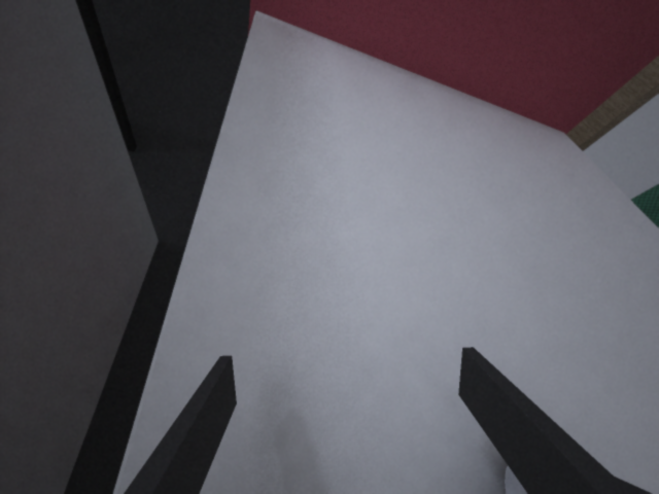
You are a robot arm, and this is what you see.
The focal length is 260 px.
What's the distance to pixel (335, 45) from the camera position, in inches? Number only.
19.7
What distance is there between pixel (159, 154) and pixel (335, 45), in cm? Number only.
116.8
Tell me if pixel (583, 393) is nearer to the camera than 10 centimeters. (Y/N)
N
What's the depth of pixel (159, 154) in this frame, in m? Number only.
1.283
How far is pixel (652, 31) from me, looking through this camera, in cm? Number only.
53.4
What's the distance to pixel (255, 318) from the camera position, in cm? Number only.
16.7
